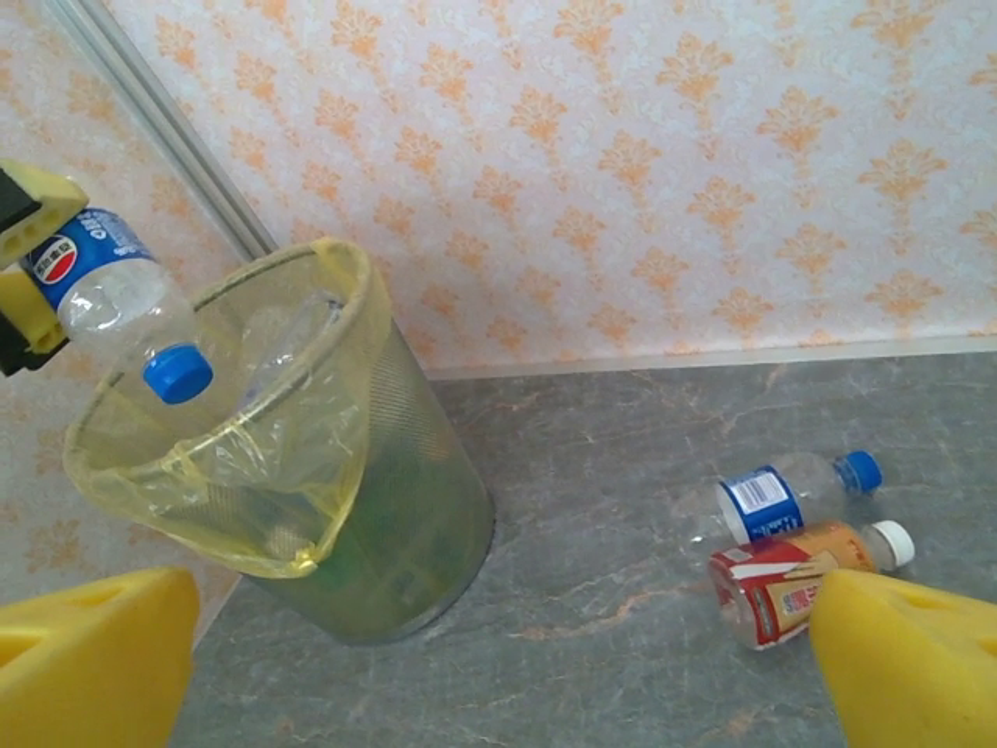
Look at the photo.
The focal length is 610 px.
- In a mirror-image copy of the picture, is the blue-capped bottle at pixel column 114, row 298 farther right than the red-orange-labelled bottle at pixel column 787, row 582?
= yes
- If things can only be pushed leftward in the camera's view, which of the red-orange-labelled bottle at pixel column 787, row 582 or the blue-capped bottle at pixel column 114, row 298 should be pushed to widen the gap between them?
= the blue-capped bottle
